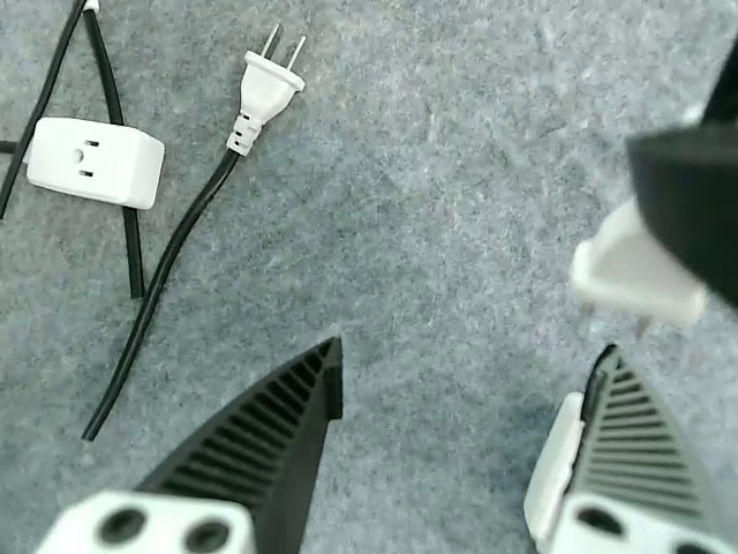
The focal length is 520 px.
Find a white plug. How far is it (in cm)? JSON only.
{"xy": [93, 161], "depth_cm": 20.1}
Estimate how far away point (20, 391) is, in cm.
22.5
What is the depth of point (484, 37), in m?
0.203
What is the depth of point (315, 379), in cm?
11.3
